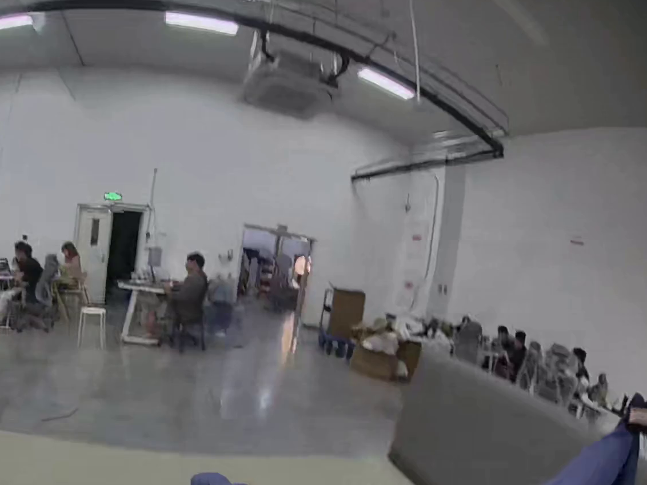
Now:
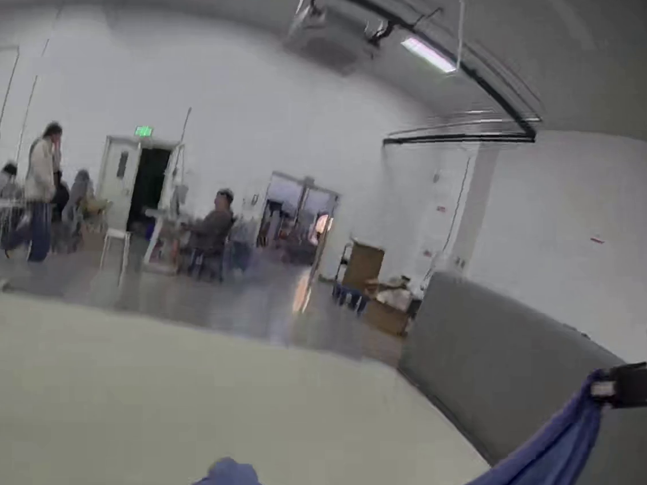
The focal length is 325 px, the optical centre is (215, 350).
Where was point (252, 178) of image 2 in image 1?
[224, 235]
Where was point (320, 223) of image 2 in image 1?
[299, 265]
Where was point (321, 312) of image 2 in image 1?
[309, 363]
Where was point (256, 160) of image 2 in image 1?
[228, 214]
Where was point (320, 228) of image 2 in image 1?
[300, 270]
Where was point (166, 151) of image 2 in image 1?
[137, 214]
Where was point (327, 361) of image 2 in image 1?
[313, 464]
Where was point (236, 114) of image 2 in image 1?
[203, 170]
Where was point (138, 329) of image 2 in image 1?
[105, 460]
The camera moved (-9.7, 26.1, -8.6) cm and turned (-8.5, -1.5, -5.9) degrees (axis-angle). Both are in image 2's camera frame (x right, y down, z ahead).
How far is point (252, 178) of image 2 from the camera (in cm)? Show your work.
Match in image 1: (224, 235)
Lens distortion: too large to triangulate
Depth by eye: about 618.1 cm
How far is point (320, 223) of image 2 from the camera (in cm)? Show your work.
Match in image 1: (299, 265)
Lens distortion: too large to triangulate
Depth by eye: about 669.7 cm
